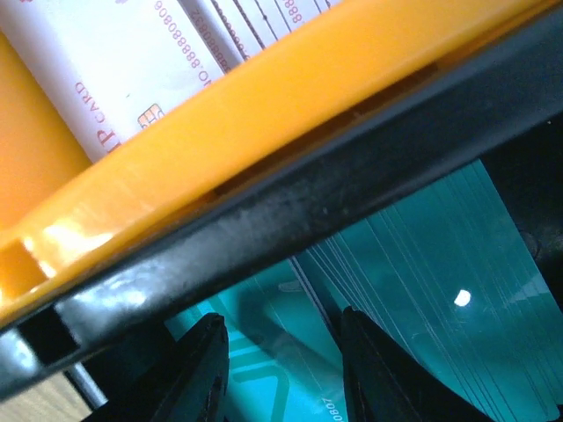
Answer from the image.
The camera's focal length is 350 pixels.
(1) Tell me how far into the scene the teal cards located at <413, 255> sits, measured from the camera.
Solution: approximately 10.0 cm
(2) Distance of the spot at <375, 374> from the lens?
Solution: approximately 6.7 cm
(3) Find out if the spot at <511, 236> is farther than 20 cm from the camera
Yes or no?
Solution: no
(4) Based on this photo, what's the distance between the teal cards located at <413, 255> and the spot at <375, 374>?
Solution: approximately 4.3 cm
